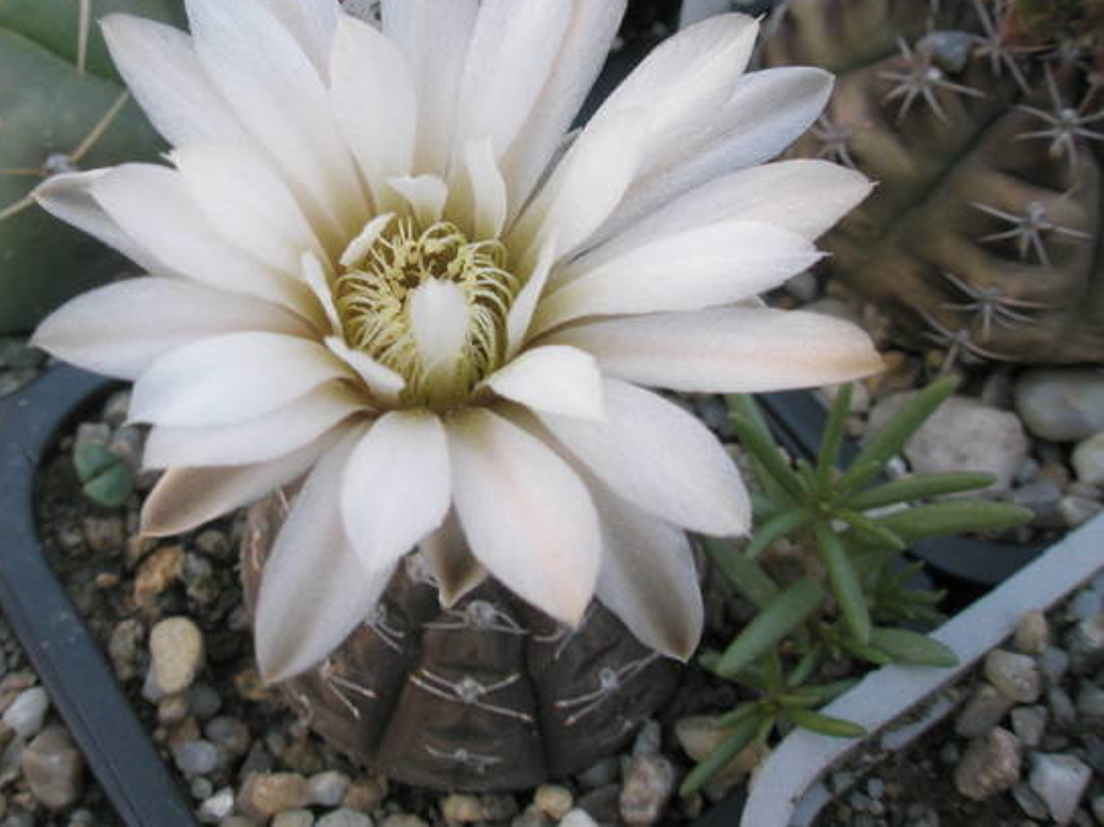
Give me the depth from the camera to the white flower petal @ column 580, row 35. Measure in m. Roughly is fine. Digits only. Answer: 0.17
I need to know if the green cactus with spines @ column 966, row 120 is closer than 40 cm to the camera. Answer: yes
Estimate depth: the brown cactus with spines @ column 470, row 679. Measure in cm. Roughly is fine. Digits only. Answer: 19
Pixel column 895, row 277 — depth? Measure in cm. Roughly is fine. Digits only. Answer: 24
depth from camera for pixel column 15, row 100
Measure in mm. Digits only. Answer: 237
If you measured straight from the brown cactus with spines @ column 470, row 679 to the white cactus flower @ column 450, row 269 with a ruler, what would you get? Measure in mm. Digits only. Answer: 39
